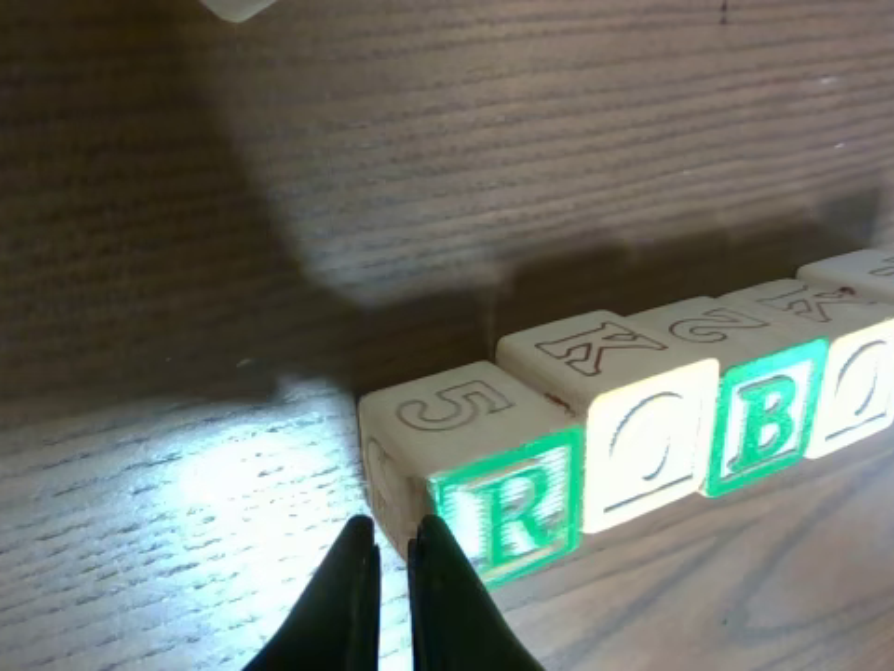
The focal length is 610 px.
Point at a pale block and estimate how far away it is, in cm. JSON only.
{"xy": [866, 327], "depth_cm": 12.4}
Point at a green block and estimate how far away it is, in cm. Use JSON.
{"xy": [511, 496], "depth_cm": 9.8}
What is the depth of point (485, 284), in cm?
12.0
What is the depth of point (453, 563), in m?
0.078
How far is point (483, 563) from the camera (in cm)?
10.0
